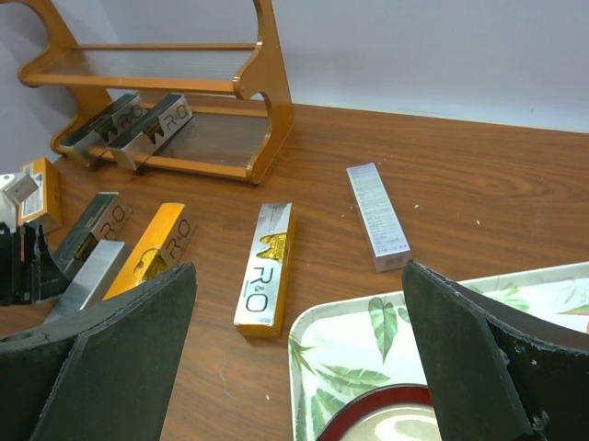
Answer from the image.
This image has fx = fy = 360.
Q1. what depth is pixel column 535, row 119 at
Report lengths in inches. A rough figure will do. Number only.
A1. 24

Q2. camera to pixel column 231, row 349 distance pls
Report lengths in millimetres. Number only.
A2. 435

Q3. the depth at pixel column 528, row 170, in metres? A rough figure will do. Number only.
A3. 0.54

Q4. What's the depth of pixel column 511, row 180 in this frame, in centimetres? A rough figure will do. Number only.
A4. 53

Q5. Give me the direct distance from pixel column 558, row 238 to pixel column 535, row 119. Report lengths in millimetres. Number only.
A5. 259

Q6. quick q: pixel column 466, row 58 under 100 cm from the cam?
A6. yes

